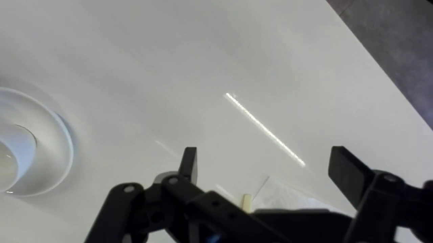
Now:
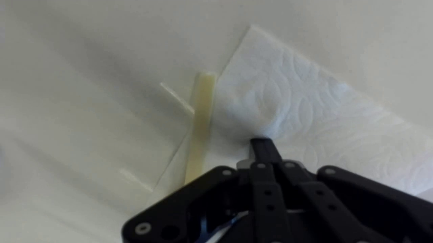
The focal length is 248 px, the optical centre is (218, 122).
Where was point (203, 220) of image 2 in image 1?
on the gripper
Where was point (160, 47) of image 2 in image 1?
[182, 71]
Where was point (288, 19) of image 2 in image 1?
[245, 51]
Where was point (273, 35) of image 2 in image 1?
[239, 60]
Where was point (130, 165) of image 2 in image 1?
[164, 150]
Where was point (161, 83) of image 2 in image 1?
[183, 91]
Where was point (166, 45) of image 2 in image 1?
[186, 70]
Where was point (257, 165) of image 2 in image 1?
on the gripper
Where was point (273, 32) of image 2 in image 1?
[239, 58]
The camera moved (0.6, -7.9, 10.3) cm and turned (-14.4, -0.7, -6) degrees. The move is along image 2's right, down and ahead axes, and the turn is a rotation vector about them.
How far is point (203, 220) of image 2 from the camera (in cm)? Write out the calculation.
In image 1: it moves with the camera, so can't triangulate
Estimated depth ~ 10.5 cm
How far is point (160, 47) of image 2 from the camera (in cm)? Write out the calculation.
In image 1: (182, 71)
Lens distortion: small
With the camera's turn undone = (182, 71) rotated by (14.4, 0.7, 6) degrees = (191, -3)
Parallax in y = -3 - 47 = -50 px
Pixels from centre = -3 - 122 = -125 px
Depth = (focal length * move down - pixels from centre * move ahead) / parallax = (248 * (-7.9) - (-125) * 10.3) / (-50) = (-1959.2 - (-1287.5)) / (-50) = -671.7 / (-50) = 13.4 cm
